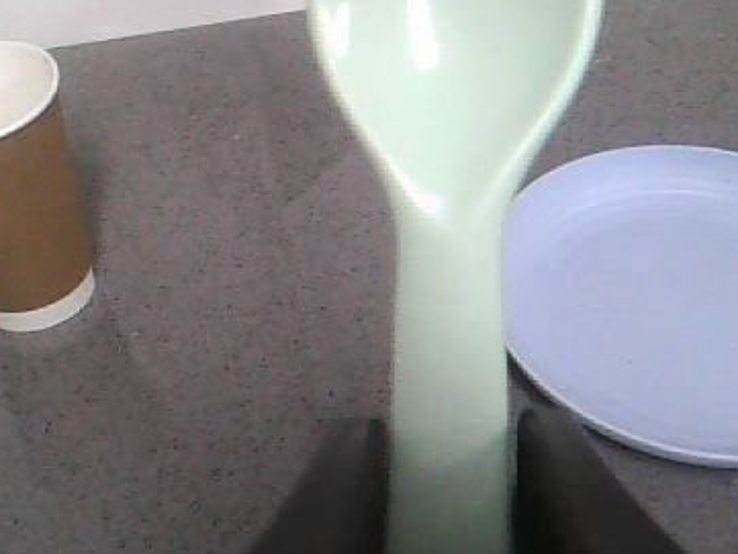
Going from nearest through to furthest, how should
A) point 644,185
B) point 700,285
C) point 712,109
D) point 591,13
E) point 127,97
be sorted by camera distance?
point 591,13 < point 700,285 < point 644,185 < point 712,109 < point 127,97

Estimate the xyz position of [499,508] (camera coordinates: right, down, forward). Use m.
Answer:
(0.012, 0.021, 0.094)

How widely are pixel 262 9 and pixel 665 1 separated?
0.31m

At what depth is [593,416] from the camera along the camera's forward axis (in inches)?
17.49

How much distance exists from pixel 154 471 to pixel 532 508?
1.304 feet

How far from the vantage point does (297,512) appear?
9.4cm

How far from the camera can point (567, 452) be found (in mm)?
102

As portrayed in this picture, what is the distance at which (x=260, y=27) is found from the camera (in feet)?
2.49

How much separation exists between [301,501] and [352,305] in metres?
0.45

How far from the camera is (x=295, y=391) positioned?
0.50 meters

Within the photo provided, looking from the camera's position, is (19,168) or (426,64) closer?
(426,64)

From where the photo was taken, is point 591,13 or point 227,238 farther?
point 227,238

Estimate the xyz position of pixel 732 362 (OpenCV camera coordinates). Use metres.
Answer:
(0.177, 0.042, 0.485)

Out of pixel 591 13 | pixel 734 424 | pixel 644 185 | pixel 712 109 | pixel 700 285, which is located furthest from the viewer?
pixel 712 109

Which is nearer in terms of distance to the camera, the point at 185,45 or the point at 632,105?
the point at 632,105

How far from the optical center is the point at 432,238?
122 millimetres

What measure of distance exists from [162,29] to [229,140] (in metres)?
0.16

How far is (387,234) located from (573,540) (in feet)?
1.63

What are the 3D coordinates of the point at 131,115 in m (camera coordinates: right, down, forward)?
(-0.157, -0.107, 0.684)

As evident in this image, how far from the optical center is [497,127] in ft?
0.41

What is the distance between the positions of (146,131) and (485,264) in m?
0.58

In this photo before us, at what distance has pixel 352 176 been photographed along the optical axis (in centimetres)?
62.1

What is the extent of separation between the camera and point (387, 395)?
494 mm
